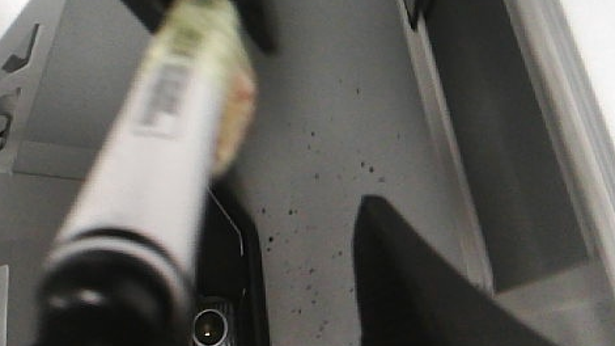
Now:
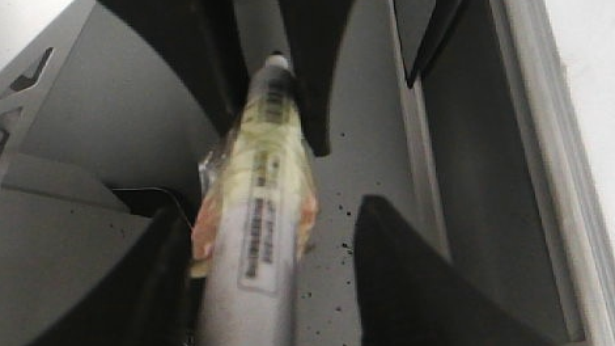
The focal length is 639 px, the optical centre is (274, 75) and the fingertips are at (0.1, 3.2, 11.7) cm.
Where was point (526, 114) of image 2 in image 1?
[519, 27]
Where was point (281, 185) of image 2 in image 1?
[200, 55]
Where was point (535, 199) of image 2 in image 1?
[545, 126]
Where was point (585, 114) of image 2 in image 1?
[574, 12]
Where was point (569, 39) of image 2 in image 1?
out of view
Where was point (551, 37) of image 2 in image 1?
out of view
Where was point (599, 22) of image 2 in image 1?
out of view
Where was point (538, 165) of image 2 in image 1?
[538, 82]
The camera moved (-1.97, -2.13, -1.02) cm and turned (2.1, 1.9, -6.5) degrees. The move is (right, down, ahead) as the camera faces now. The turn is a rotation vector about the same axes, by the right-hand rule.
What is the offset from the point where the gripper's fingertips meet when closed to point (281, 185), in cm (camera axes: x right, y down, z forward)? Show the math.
In image 1: (200, 55)
Lens distortion: small
Without the rotation = (200, 55) rotated by (-2.1, -1.9, 6.5) degrees = (180, 69)
Shift in y = 69 - 185 = -116 px
Pixels from centre = 69 - 75 = -6 px
Depth = (focal length · move down - pixels from centre · move ahead) / shift = (639 · (-2.13) - (-6) · (-1.02)) / (-116) = (-1361.07 - 6.12) / (-116) = -1367.19 / (-116) = 11.8 cm
Right of the camera = (x - centre x) · depth / focal length = (281 - 274) · 11.8 / 639 = 0.1 cm
Down from the camera = (y - centre y) · depth / focal length = (185 - 75) · 11.8 / 639 = 2.0 cm
Offset = (right, down, depth) - fingertips = (0.1, 2.0, 11.8) - (0.1, 3.2, 11.7) = (0.0, -1.2, 0.1) cm
Between the fingers? maybe
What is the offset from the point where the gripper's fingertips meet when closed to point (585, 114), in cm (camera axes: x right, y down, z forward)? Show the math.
In image 1: (574, 12)
Lens distortion: small
Without the rotation = (574, 12) rotated by (-2.1, -1.9, 6.5) degrees = (552, 69)
Shift in y = 69 - 114 = -45 px
Pixels from centre = 69 - 75 = -6 px
Depth = (focal length · move down - pixels from centre · move ahead) / shift = (639 · (-2.13) - (-6) · (-1.02)) / (-45) = (-1361.07 - 6.12) / (-45) = -1367.19 / (-45) = 30.4 cm
Right of the camera ≈ 14.6 cm
Down from the camera ≈ 1.8 cm
Offset = (right, down, depth) - fingertips = (14.6, 1.8, 30.4) - (0.1, 3.2, 11.7) = (14.5, -1.4, 18.7) cm
Between the fingers? no
